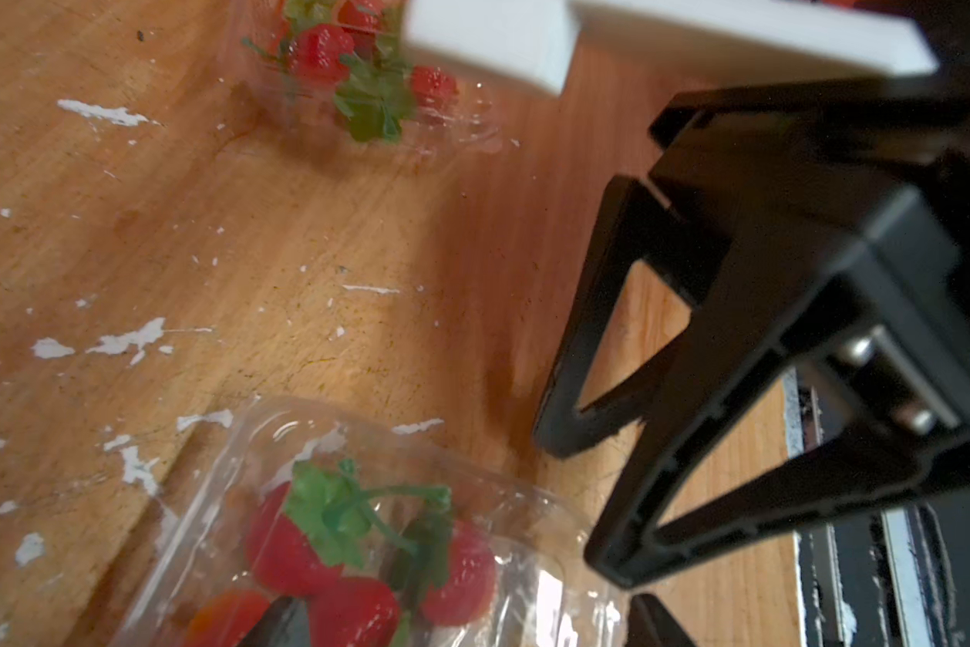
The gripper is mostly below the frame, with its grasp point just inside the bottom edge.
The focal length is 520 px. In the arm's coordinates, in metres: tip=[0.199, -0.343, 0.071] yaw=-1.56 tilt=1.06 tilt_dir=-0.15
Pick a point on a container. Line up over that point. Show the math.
Container: at (520, 599)
Spot straight below the gripper: (409, 639)
Gap right in the picture ~ 0.033 m
Gap up in the picture ~ 0.011 m
Picture right, in the arm's axes = (cos(yaw), sin(yaw)) = (cos(-1.56), sin(-1.56)) = (0.011, -1.000)
Picture up, in the arm's axes = (-sin(yaw), cos(yaw)) = (1.000, 0.011)
Move = gap right * picture right + gap up * picture up = 0.033 * (0.011, -1.000) + 0.011 * (1.000, 0.011) = (0.011, -0.033) m
Goal = tip + move = (0.199, -0.343) + (0.011, -0.033) = (0.210, -0.376) m
Distance to move = sqrt(0.011**2 + (-0.033)**2) = 0.035 m
Already lined up (within 0.02 m)? 0.035 >= 0.02, so no
